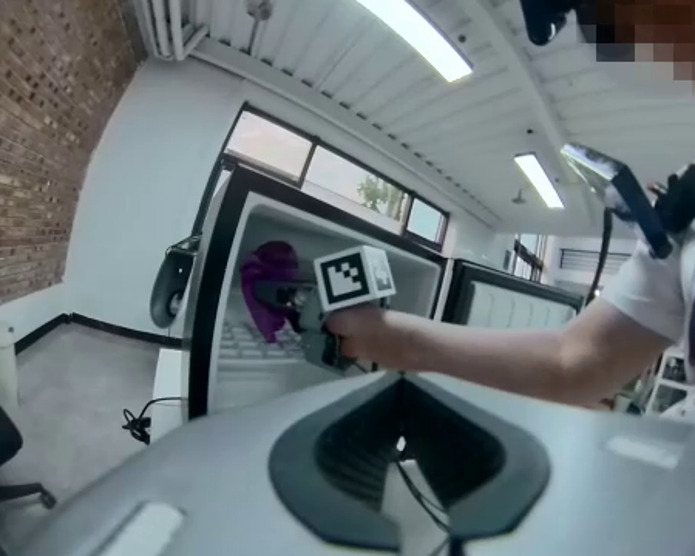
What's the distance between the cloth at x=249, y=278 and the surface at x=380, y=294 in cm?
20.3 centimetres
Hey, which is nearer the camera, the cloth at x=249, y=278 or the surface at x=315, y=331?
The surface at x=315, y=331
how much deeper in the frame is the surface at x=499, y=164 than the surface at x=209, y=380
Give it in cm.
195.6 centimetres
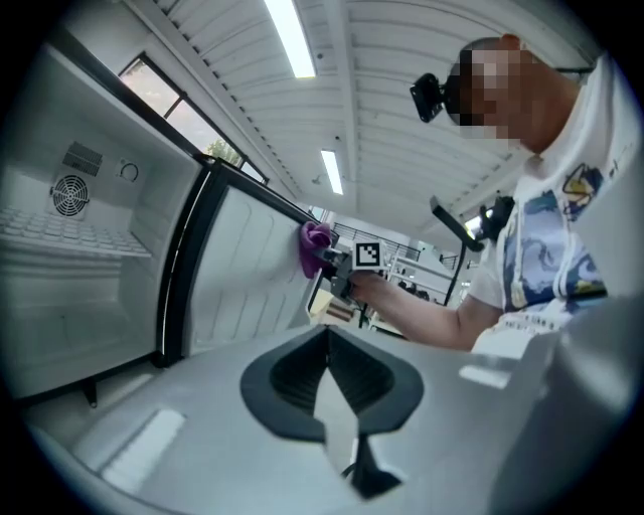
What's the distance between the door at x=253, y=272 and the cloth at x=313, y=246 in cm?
15.1 centimetres
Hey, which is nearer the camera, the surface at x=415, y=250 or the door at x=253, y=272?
The door at x=253, y=272
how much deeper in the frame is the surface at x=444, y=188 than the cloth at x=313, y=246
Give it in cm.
151.6 centimetres
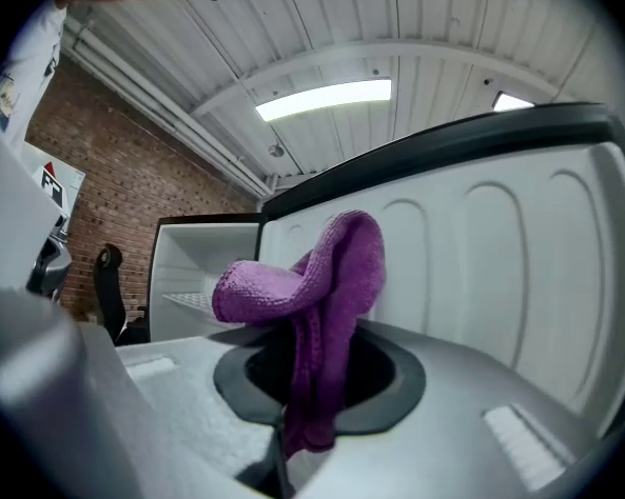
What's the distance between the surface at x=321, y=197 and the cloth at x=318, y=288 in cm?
10.3 centimetres
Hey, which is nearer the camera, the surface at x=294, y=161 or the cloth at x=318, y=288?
The cloth at x=318, y=288
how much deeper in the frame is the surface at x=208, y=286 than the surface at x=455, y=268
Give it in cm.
43.7 centimetres
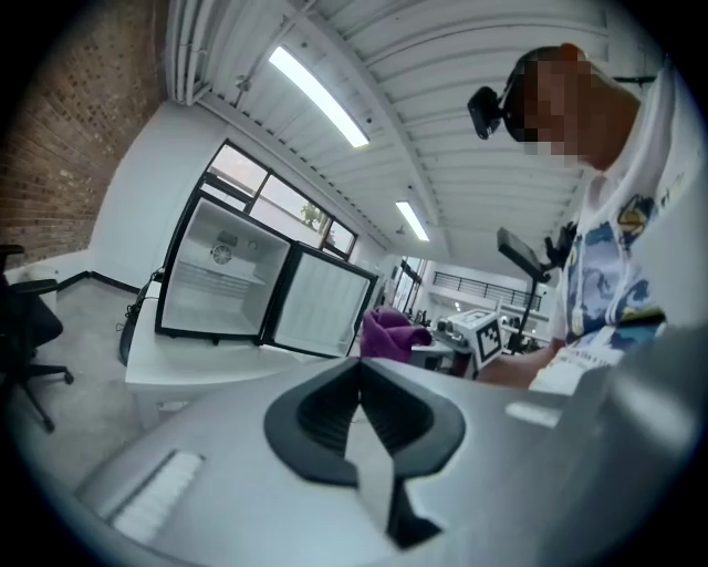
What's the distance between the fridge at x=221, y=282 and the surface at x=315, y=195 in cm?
289.5 centimetres
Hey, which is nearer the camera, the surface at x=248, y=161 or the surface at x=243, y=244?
The surface at x=243, y=244
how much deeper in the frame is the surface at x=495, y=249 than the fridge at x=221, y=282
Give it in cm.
203.1 centimetres
